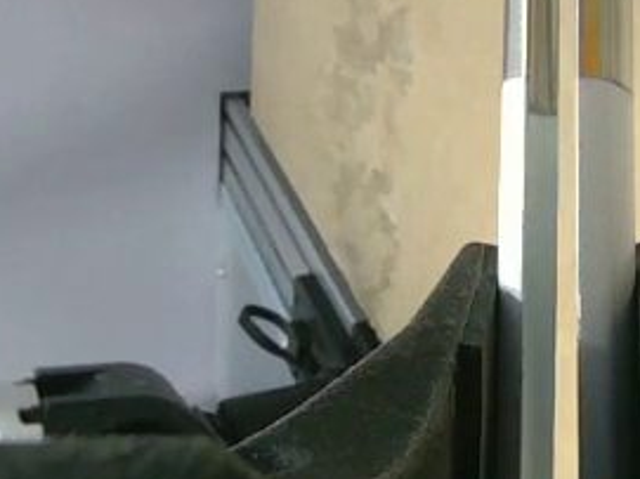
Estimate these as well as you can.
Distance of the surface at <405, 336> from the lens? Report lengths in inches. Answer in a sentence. Its depth is about 4.2 in.
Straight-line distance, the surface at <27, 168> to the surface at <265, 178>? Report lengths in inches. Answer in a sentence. It comes to 6.6 in.
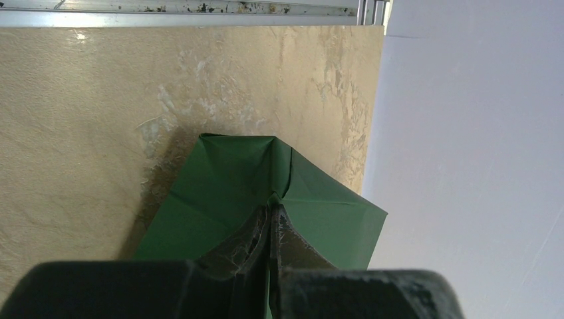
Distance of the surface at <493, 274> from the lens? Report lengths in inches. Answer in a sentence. Its depth is about 15.9 in.
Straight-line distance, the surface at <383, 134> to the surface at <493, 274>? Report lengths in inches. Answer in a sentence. It comes to 9.9 in.
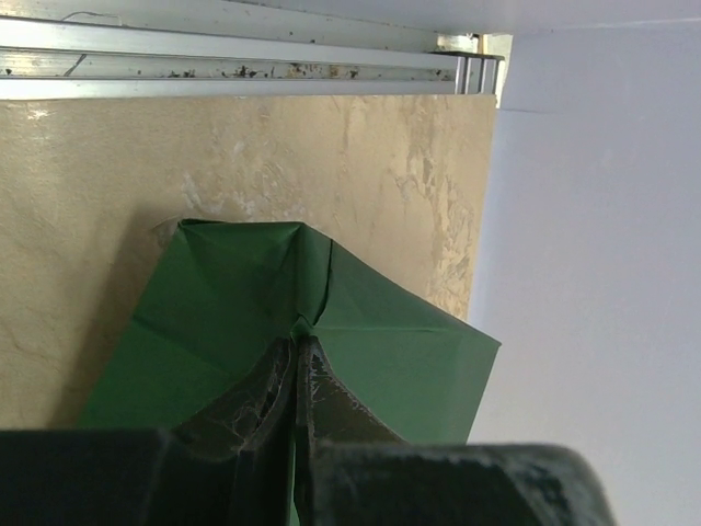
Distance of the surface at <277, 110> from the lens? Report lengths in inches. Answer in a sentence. Its depth is about 9.0 in.
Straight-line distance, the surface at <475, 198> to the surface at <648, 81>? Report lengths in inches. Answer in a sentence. It comes to 6.0 in.
